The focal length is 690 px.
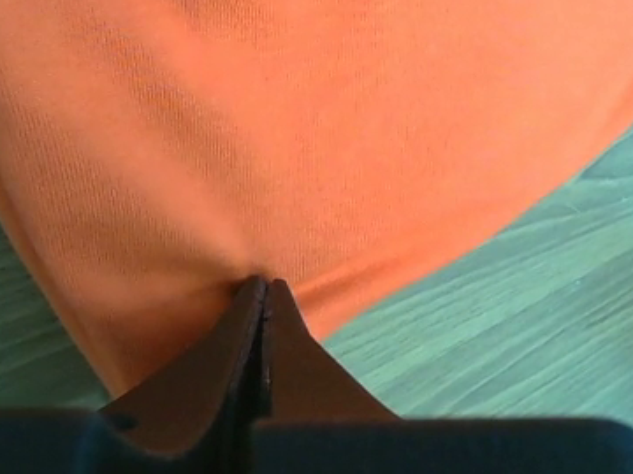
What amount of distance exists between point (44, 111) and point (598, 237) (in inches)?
8.09

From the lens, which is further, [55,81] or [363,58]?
[363,58]

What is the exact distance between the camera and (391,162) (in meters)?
0.153

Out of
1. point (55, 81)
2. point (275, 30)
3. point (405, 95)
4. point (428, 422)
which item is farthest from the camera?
point (405, 95)

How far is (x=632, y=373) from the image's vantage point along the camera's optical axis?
32.6cm

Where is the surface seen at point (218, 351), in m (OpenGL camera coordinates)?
(-0.014, -0.017, -0.100)

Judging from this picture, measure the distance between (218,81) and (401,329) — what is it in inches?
4.14

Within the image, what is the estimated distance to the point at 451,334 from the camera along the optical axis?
0.705ft

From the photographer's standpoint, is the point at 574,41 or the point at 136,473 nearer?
the point at 136,473

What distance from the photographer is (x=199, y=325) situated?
5.34 inches

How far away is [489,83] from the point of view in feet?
0.540

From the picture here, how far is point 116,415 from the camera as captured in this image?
0.250 feet

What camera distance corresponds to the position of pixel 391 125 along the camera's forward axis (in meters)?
0.149

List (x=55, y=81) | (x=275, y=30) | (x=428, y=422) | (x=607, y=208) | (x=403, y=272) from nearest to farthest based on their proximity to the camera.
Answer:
1. (x=428, y=422)
2. (x=55, y=81)
3. (x=275, y=30)
4. (x=403, y=272)
5. (x=607, y=208)

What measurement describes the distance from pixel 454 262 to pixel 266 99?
0.095 m

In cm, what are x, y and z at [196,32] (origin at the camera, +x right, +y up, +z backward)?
(-1.9, 3.3, -10.9)

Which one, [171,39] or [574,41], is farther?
[574,41]

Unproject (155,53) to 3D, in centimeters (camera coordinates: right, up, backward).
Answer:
(-2.5, 2.9, -10.6)

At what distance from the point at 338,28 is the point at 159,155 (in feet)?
0.142

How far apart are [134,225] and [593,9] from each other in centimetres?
13.5

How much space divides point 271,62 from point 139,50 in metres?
0.026

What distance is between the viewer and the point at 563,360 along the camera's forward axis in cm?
27.4

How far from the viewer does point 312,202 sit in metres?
0.142
